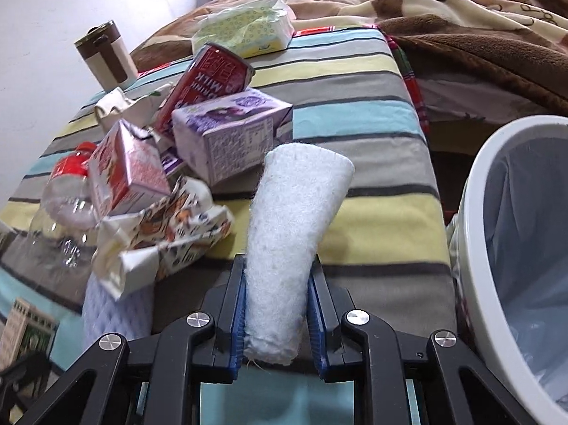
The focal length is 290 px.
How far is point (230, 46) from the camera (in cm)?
35.5
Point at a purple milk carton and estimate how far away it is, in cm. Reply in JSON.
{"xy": [225, 136], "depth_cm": 16.6}
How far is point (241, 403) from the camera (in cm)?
10.6
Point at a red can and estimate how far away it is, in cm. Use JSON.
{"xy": [217, 72], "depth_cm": 20.0}
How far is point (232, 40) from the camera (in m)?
0.36
